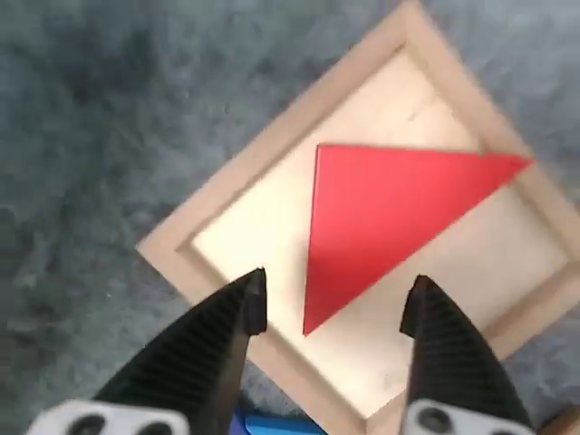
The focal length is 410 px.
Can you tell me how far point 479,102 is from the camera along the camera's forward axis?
0.134m

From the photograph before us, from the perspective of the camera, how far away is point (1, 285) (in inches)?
5.90

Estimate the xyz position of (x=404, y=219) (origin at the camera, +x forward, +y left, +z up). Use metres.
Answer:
(0.142, -0.037, -0.001)

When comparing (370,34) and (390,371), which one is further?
(390,371)

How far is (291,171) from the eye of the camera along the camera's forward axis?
14.5 cm

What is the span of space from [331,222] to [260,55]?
6.2 cm

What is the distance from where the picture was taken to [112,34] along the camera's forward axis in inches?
5.38

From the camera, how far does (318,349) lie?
0.521 ft

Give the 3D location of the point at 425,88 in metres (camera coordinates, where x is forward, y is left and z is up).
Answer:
(0.141, -0.043, 0.045)

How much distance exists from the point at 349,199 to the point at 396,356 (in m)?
0.067

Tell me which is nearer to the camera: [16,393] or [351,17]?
[351,17]

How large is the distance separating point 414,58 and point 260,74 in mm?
52

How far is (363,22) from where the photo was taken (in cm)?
13.8

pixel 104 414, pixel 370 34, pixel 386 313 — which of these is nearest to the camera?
pixel 104 414

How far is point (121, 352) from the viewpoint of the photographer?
15.8 cm

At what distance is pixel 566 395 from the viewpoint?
169mm

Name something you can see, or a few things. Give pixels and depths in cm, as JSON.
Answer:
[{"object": "red triangle", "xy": [399, 217], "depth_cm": 14.2}, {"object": "square wooden tray", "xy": [271, 148], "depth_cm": 13.5}]

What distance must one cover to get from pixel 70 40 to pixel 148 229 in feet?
0.224
